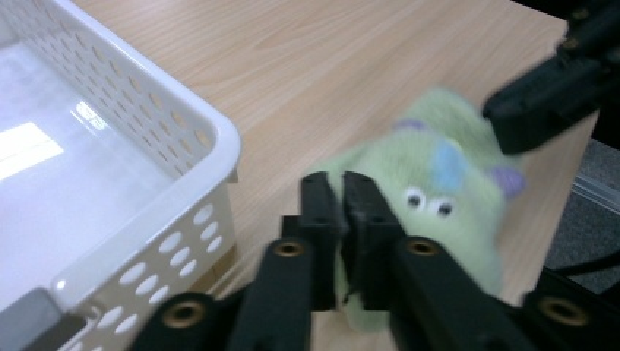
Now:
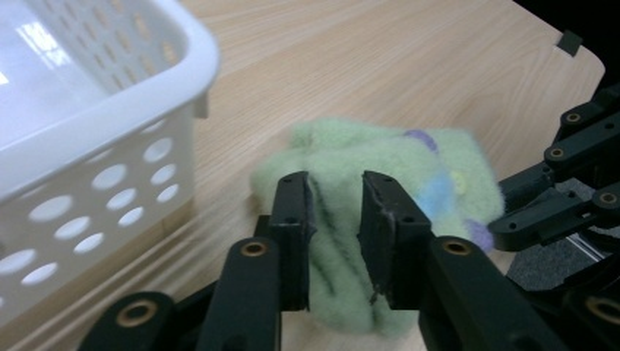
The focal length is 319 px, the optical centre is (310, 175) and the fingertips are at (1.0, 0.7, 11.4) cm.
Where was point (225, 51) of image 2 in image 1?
[246, 108]
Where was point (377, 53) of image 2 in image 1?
[383, 81]
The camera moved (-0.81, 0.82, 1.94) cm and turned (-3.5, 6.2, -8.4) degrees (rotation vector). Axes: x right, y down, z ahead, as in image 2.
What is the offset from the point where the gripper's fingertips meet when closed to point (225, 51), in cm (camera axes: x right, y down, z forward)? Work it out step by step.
In image 1: (246, 108)
Lens distortion: small
Corrected for the turn = (246, 108) rotated by (3.5, -6.2, 8.4) degrees = (220, 74)
Parallax in y = 74 − 51 = 23 px
Pixels from centre = 74 − 175 = -101 px
Depth = (focal length × move down − pixels from centre × move ahead) ÷ parallax = (319 × 0.82 − (-101) × 1.94) ÷ 23 = (261.58 − (-195.94)) ÷ 23 = 457.52 ÷ 23 = 19.9 cm
Right of the camera = (x − centre x) × depth ÷ focal length = (225 − 310) × 19.9 ÷ 319 = -5.3 cm
Down from the camera = (y − centre y) × depth ÷ focal length = (51 − 175) × 19.9 ÷ 319 = -7.7 cm
From the fingertips = (right, down, depth) − fingertips = (-5.3, -7.7, 19.9) − (1.0, 0.7, 11.4) = (-6.3, -8.4, 8.5) cm
Would the fingertips close on that exact spot? no
